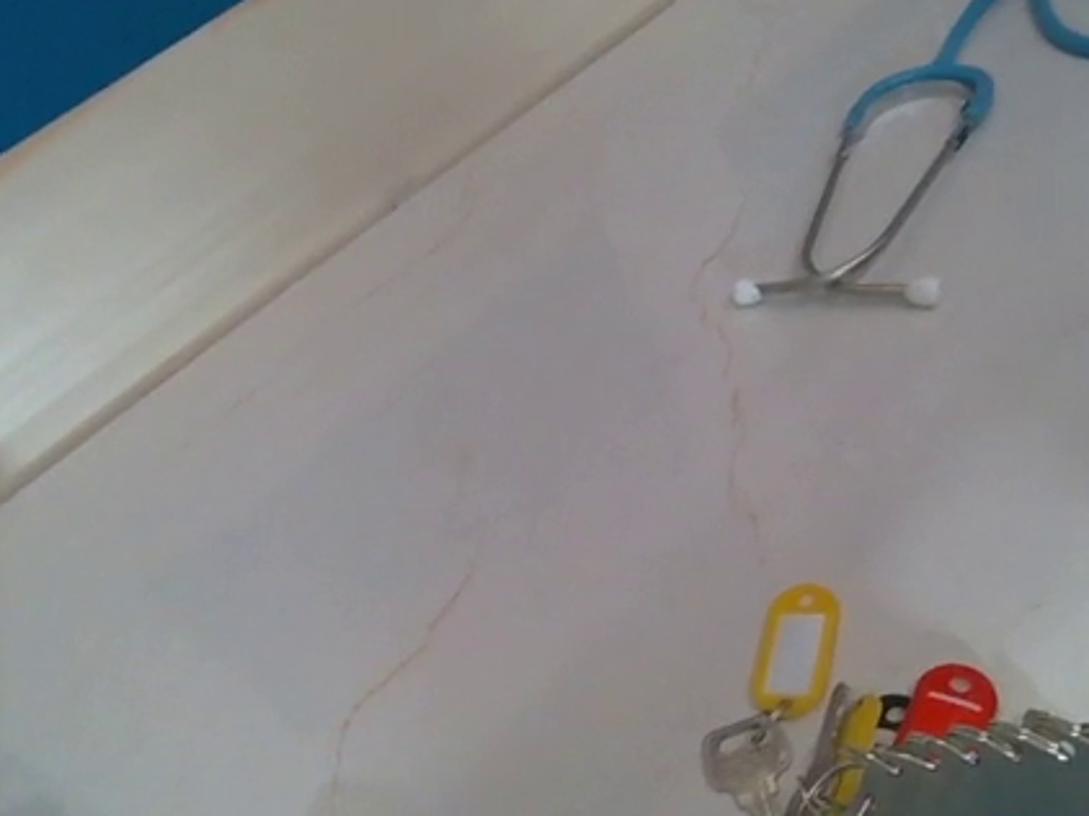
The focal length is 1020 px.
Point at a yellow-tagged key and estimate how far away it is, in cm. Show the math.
Position in the image: (793, 646)
Opposite edges: (760, 643), (831, 657)
Size in pixels = √((831 - 760)² + (657 - 643)²) = 72 px
Physical size ≈ 2.2 cm
Depth = focal length × physical size / size in pixels = 1020 × 2.2 / 72 = 31.2 cm
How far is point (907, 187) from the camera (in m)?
0.449
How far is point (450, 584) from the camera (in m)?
0.381
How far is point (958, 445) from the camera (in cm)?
34.4
